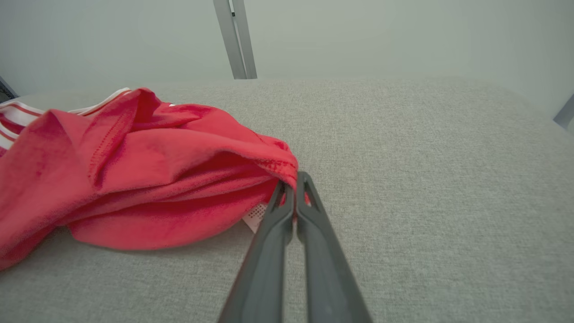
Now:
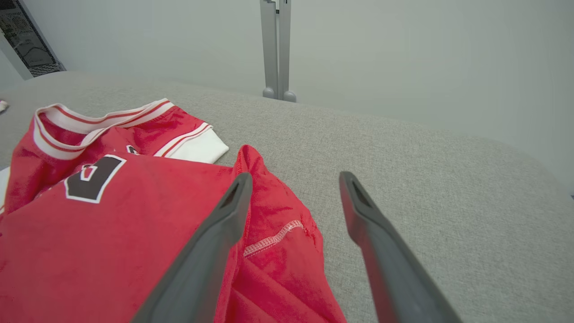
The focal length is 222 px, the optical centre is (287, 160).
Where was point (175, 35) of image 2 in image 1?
[133, 43]
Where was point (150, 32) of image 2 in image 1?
[107, 45]
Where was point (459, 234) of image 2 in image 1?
[439, 150]
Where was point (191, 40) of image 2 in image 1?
[150, 45]
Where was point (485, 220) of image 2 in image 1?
[461, 135]
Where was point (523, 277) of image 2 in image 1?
[507, 174]
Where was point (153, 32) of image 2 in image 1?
[110, 45]
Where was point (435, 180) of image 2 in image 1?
[407, 112]
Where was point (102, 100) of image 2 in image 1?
[64, 108]
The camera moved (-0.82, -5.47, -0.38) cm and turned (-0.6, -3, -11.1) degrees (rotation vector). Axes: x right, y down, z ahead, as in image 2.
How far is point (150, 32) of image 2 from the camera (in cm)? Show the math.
Match in image 1: (107, 45)
Lens distortion: too large to triangulate
Estimated depth ≈ 69.0 cm
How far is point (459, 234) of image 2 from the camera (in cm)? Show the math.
Match in image 1: (439, 150)
Lens distortion: small
Without the rotation = (439, 150) rotated by (0.6, 3, 11.1) degrees = (456, 179)
Parallax in y = 179 − 234 = -55 px
Pixels from centre = 179 − 160 = 19 px
Depth = (focal length × move down − pixels from centre × move ahead) / parallax = (222 × (-5.47) − 19 × (-0.38)) / (-55) = (-1214.34 − (-7.22)) / (-55) = -1207.12 / (-55) = 21.9 cm
